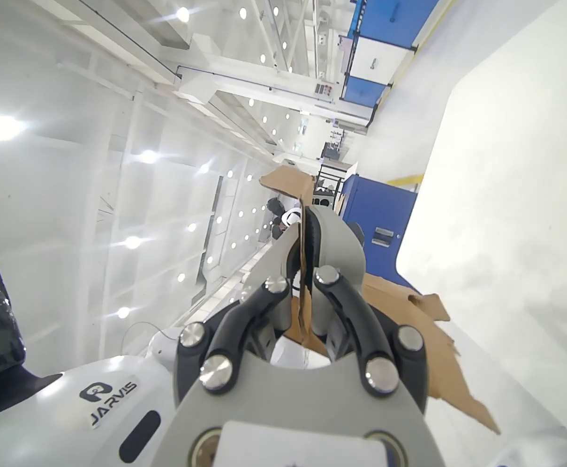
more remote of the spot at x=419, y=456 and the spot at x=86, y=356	The spot at x=86, y=356.
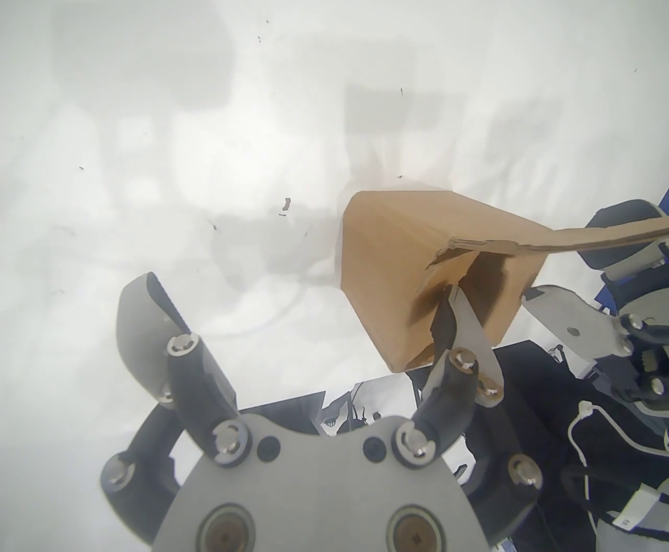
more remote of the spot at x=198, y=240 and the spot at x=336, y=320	The spot at x=336, y=320.
